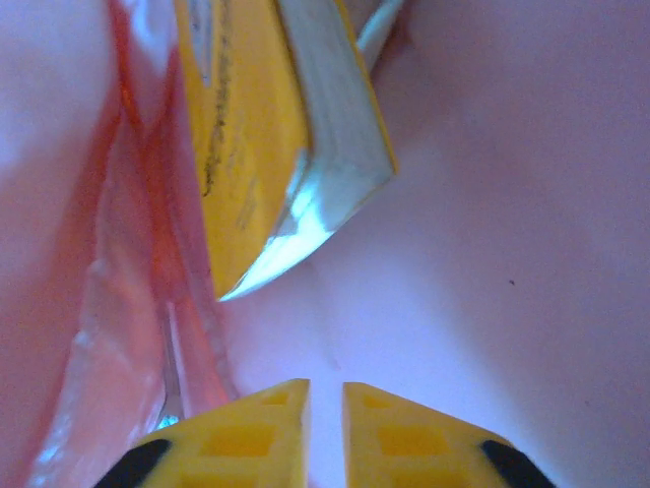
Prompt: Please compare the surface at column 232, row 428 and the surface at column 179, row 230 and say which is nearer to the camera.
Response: The surface at column 232, row 428.

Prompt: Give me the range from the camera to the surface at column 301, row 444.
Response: 6.7 centimeters.

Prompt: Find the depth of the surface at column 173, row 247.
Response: 27.6 centimeters.

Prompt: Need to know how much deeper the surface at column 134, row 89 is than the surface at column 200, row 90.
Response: 11.5 centimeters.

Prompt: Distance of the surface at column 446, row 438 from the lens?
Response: 6.5 centimeters.

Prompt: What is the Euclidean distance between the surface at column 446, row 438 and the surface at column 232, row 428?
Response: 3.7 centimeters.

